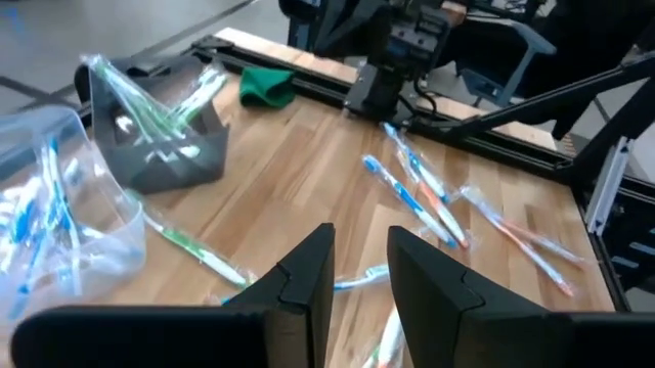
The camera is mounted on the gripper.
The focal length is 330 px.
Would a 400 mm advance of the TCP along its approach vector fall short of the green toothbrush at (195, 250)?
No
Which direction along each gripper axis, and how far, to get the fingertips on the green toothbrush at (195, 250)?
You'd move 6.0 in left, 5.0 in down and 8.1 in forward.
